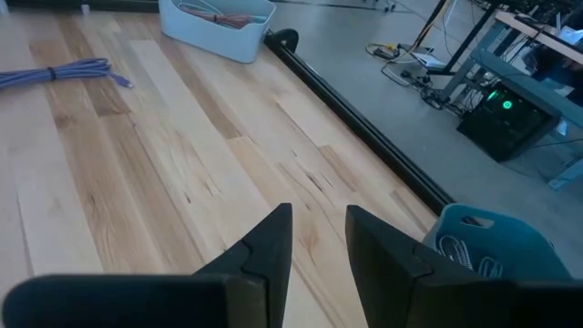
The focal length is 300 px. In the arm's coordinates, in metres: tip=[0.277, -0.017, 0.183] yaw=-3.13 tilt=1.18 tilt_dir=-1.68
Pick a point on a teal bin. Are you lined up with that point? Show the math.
Teal bin: at (501, 238)
Spot straight below the gripper: below the picture
Error right in the picture ≈ 0.308 m
Error up in the picture ≈ 0.140 m
Picture right, in the arm's axes = (cos(yaw), sin(yaw)) = (cos(-3.13), sin(-3.13)) = (-1.000, -0.012)
Picture up, in the arm's axes = (-sin(yaw), cos(yaw)) = (0.012, -1.000)
Move = error right × picture right + error up × picture up = 0.308 × (-1.000, -0.012) + 0.140 × (0.012, -1.000) = (-0.306, -0.144) m
Goal = tip + move = (0.277, -0.017) + (-0.306, -0.144) = (-0.029, -0.161) m
Distance to move = √((-0.306)² + (-0.144)²) = 0.338 m
Lined up (within 0.02 m)? 0.338 ≥ 0.02, so no
